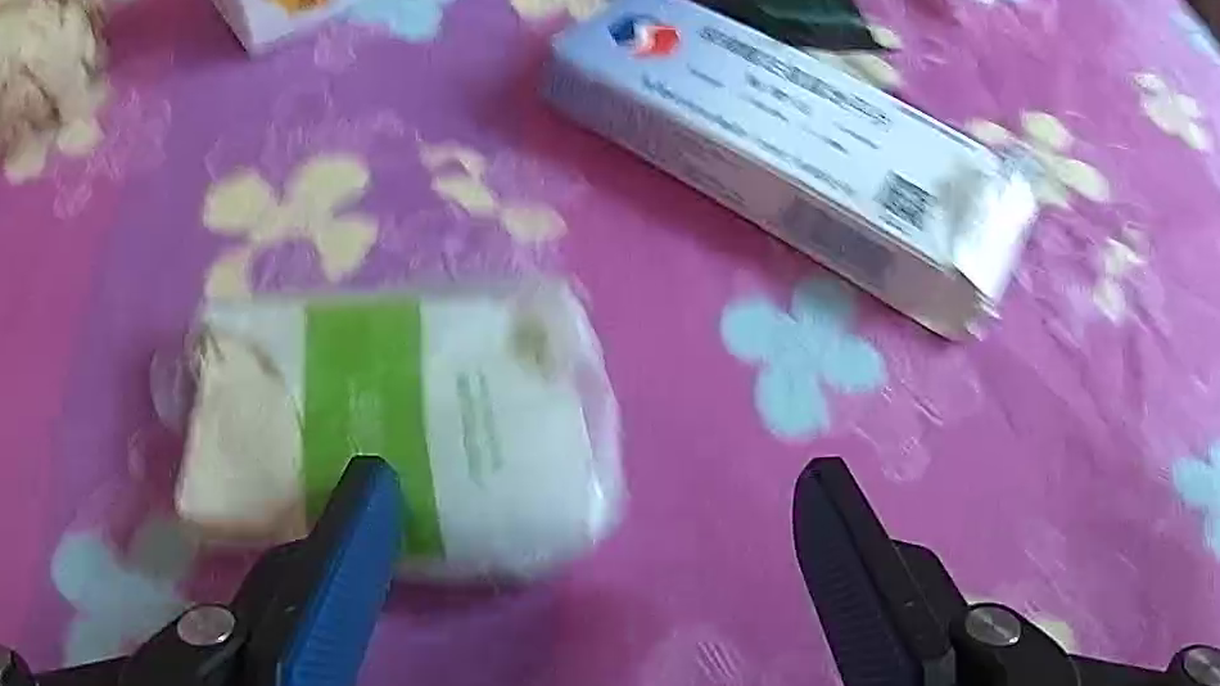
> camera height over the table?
Roughly 14.3 centimetres.
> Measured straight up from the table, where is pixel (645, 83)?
Roughly 1.9 centimetres.
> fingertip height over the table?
Roughly 1.6 centimetres.
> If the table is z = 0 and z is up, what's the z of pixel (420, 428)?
Roughly 1.8 centimetres.
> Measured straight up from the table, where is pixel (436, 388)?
Roughly 1.8 centimetres.
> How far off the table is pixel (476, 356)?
Roughly 1.9 centimetres.
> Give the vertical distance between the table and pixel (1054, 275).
Roughly 0.0 centimetres.
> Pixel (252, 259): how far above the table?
Roughly 0.0 centimetres.
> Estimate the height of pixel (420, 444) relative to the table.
Roughly 1.8 centimetres.
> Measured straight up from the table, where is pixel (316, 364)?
Roughly 1.8 centimetres.
